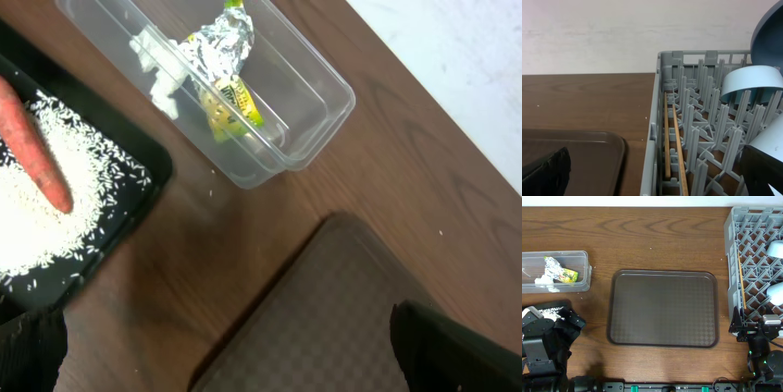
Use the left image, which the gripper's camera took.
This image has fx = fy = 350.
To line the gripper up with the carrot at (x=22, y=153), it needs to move 168 mm to the left.
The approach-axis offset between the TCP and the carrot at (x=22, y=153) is 205 mm.
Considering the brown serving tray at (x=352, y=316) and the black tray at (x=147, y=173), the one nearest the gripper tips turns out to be the black tray.
